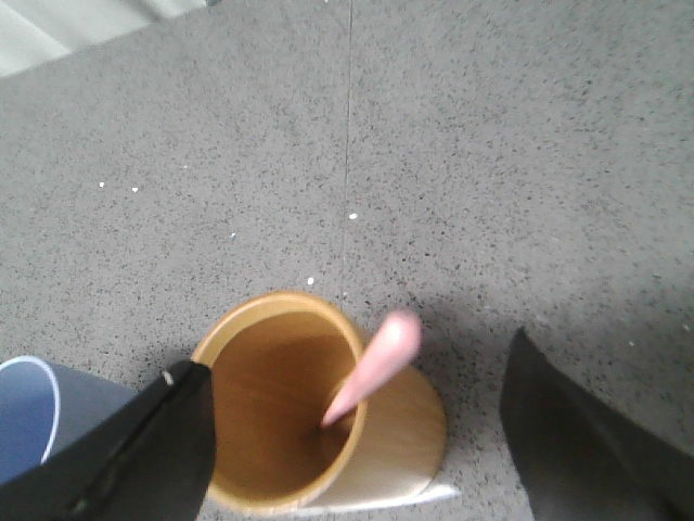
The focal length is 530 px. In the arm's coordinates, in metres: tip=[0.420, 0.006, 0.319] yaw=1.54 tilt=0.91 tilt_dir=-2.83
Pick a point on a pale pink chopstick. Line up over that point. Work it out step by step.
Pale pink chopstick: pixel (371, 367)
Spot straight below the gripper: (512, 472)
Gap right in the picture ≈ -0.003 m
Gap up in the picture ≈ 0.011 m
Picture right, in the arm's axes = (cos(yaw), sin(yaw)) = (cos(1.54), sin(1.54)) = (0.031, 1.000)
Picture up, in the arm's axes = (-sin(yaw), cos(yaw)) = (-1.000, 0.031)
Move = gap right × picture right + gap up × picture up = -0.003 × (0.031, 1.000) + 0.011 × (-1.000, 0.031) = (-0.011, -0.003) m
New position = tip + move = (0.420, 0.006) + (-0.011, -0.003) = (0.409, 0.003) m
Length of the move = √((-0.011)² + (-0.003)²) = 0.011 m
Already lined up (within 0.02 m)? 0.011 < 0.02, so yes
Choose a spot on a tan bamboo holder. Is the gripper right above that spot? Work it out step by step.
Tan bamboo holder: pixel (293, 407)
Spot straight below the gripper: (512, 472)
Gap right in the picture ≈ -0.098 m
Gap up in the picture ≈ 0.032 m
Picture right, in the arm's axes = (cos(yaw), sin(yaw)) = (cos(1.54), sin(1.54)) = (0.031, 1.000)
Picture up, in the arm's axes = (-sin(yaw), cos(yaw)) = (-1.000, 0.031)
Move = gap right × picture right + gap up × picture up = -0.098 × (0.031, 1.000) + 0.032 × (-1.000, 0.031) = (-0.035, -0.097) m
New position = tip + move = (0.420, 0.006) + (-0.035, -0.097) = (0.385, -0.091) m
Length of the move = √((-0.035)² + (-0.097)²) = 0.103 m
Lined up (within 0.02 m)? 0.103 ≥ 0.02, so no
